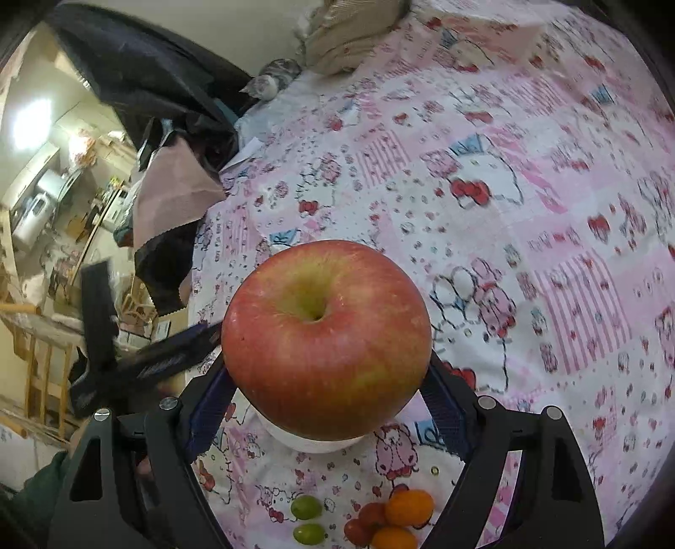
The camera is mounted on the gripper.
Given the pink cartoon-print cloth at (x=527, y=210) and the spot at pixel (x=220, y=133), return the one closer to the camera. Answer: The pink cartoon-print cloth at (x=527, y=210).
Given the large red-yellow apple at (x=327, y=338) and the spot at pixel (x=122, y=405), return the one closer to the camera. Answer: The large red-yellow apple at (x=327, y=338).
Given the spot at pixel (x=500, y=346) and the spot at pixel (x=293, y=447), return the one closer to the camera. Answer: The spot at pixel (x=500, y=346).
